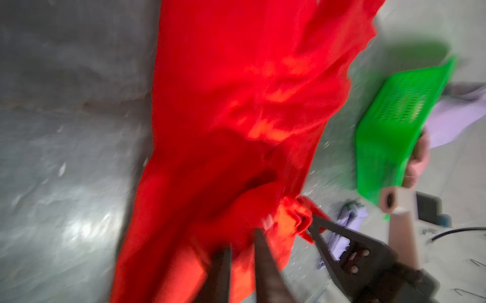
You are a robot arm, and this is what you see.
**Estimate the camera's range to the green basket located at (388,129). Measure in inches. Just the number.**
12.6

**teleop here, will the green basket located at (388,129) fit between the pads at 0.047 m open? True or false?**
False.

